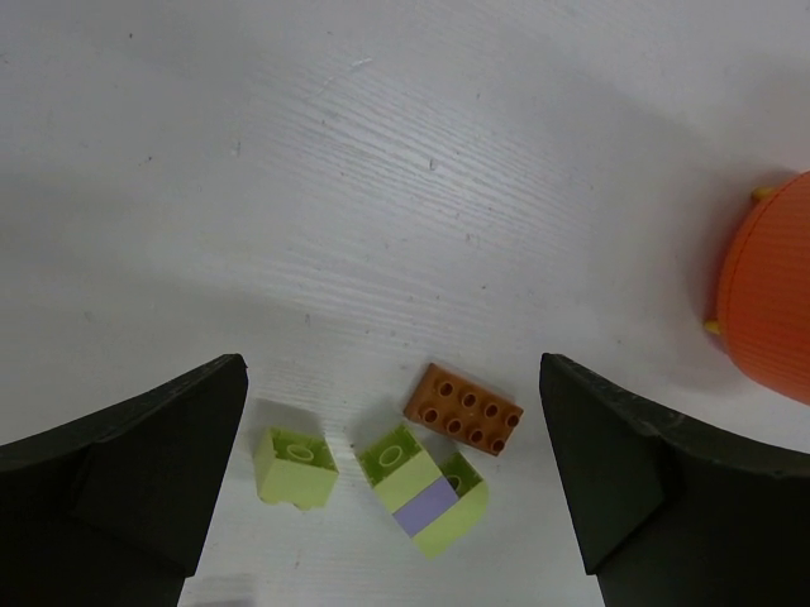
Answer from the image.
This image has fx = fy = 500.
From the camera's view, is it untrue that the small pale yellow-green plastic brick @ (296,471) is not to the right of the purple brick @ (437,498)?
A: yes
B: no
B
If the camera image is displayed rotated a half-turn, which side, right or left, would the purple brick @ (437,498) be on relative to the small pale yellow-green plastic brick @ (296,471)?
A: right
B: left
B
